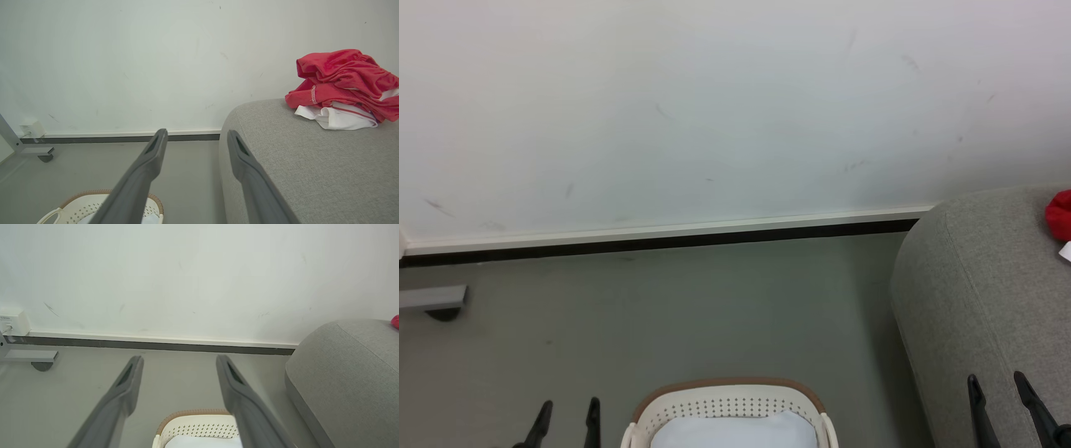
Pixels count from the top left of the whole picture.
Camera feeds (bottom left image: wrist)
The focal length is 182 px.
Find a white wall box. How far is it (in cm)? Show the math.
Position in the image: (11, 322)
Endpoints: (11, 335), (12, 307)
Apparent size = sqrt((12 - 11)**2 + (335 - 307)**2) = 28 px
Physical size ~ 10.8 cm
Distance = focal length * physical size / apparent size = 182 * 10.8 / 28 = 70.2 cm
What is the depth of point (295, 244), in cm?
59.4
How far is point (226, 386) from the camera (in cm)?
8.8
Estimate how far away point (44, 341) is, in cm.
75.6
